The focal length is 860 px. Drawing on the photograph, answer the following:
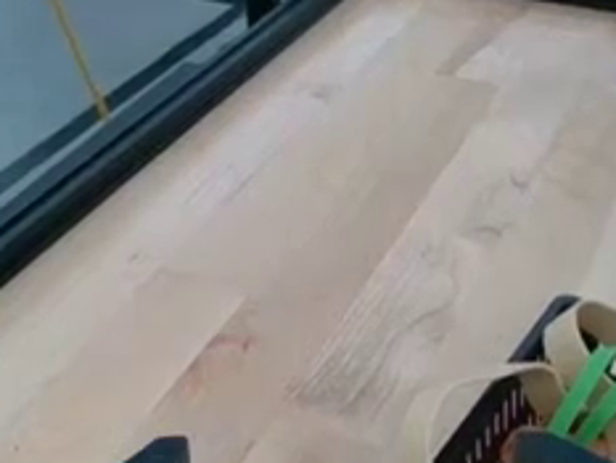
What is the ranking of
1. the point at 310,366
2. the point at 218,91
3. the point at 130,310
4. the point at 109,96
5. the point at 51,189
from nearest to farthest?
the point at 310,366 < the point at 130,310 < the point at 51,189 < the point at 218,91 < the point at 109,96

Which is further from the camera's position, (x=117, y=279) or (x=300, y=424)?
(x=117, y=279)

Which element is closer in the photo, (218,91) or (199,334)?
(199,334)

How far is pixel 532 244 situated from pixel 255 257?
0.448 feet

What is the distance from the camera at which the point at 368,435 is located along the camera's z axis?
12.87 inches

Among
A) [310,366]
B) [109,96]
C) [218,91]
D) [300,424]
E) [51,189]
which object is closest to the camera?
[300,424]

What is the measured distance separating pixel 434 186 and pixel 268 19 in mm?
216

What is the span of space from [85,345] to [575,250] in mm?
237

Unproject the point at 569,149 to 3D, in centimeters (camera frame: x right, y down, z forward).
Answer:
(14.8, -4.6, 50.0)

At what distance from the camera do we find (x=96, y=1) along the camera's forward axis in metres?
2.908

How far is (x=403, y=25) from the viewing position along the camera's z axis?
25.38 inches

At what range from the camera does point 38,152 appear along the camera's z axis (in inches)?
83.61

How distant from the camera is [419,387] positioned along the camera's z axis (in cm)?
34.9

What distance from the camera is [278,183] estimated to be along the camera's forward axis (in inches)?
18.65

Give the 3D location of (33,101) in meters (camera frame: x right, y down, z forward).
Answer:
(-0.755, -0.352, 2.349)

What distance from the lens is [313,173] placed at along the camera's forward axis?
0.481 metres

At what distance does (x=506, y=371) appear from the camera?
10.47 inches

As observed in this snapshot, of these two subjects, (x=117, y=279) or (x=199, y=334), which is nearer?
(x=199, y=334)

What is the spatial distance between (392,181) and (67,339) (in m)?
0.199

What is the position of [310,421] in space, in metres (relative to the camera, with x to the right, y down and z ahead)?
(0.001, 0.075, 0.332)

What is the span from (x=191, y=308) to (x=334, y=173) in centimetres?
13.3

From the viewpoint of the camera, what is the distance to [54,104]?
2333mm

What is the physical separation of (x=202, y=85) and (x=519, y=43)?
0.752 feet
